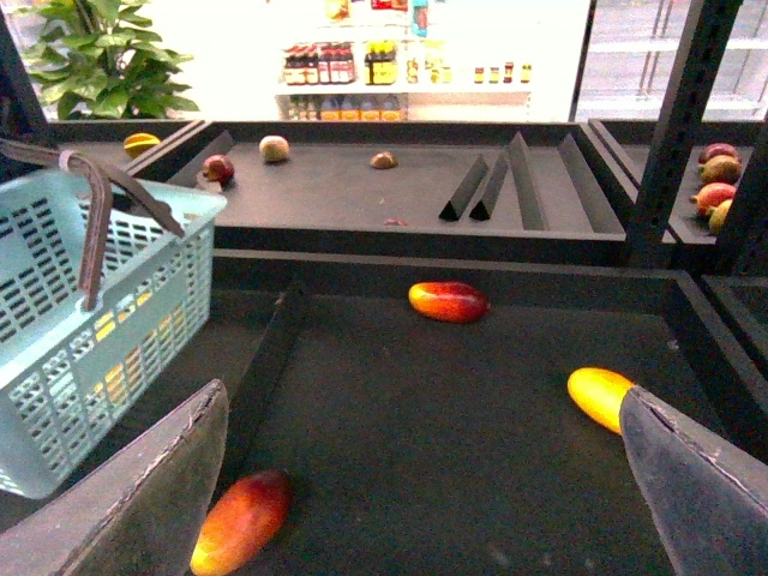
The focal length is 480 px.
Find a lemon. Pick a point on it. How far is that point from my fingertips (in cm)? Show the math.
Where the fingertips would meet: pixel (421, 401), depth ~ 10.0 cm
Lemon: pixel (598, 390), depth ~ 57.9 cm
Ahead = object depth - fingertip depth = 57.9 - 10.0 = 47.9 cm
Right of the fingertips ~ 25.2 cm
Down from the fingertips ~ 9.5 cm
Total distance = sqrt(ahead**2 + right**2 + down**2) = sqrt(47.9**2 + 25.2**2 + 9.5**2) = 55.0 cm
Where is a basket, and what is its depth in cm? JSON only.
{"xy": [78, 365], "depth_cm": 44.1}
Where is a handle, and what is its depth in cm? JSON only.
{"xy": [100, 174], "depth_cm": 41.1}
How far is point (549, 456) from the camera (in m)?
0.56
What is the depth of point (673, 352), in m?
0.70
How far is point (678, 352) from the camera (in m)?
0.70
